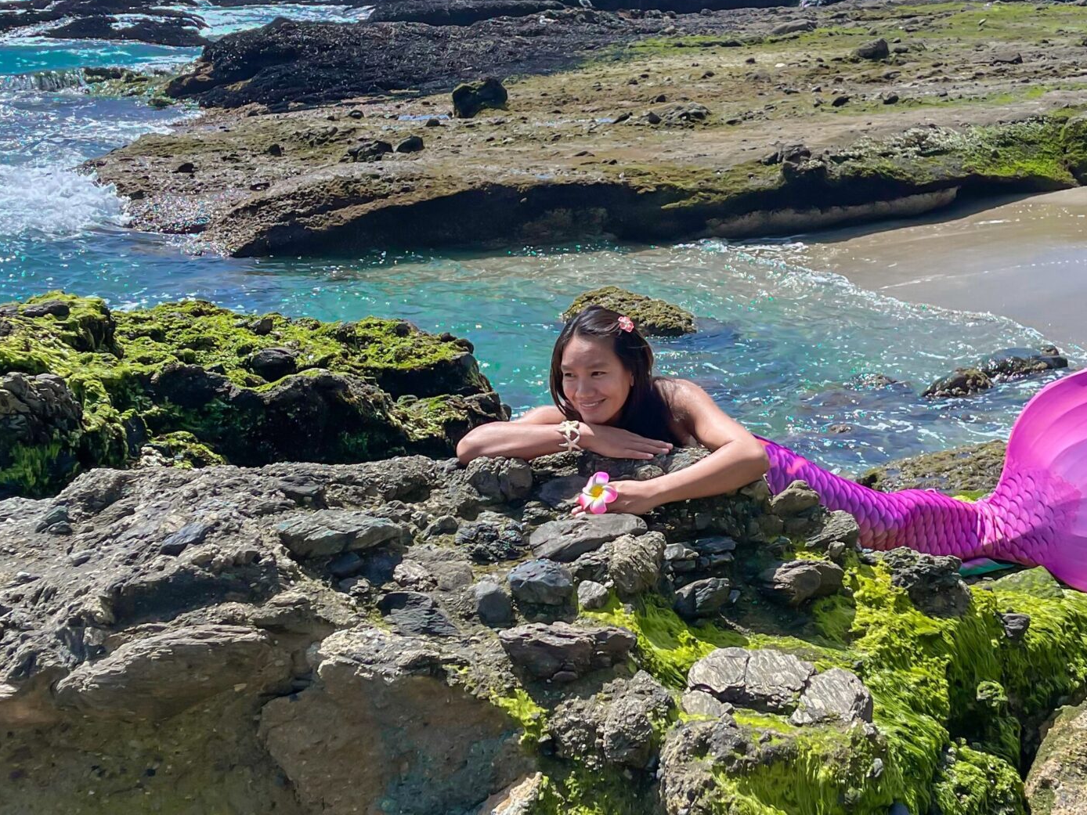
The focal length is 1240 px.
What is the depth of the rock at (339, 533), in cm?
299.6
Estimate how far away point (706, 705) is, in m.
2.752
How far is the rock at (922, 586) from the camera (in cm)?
352.7
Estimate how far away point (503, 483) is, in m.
3.531
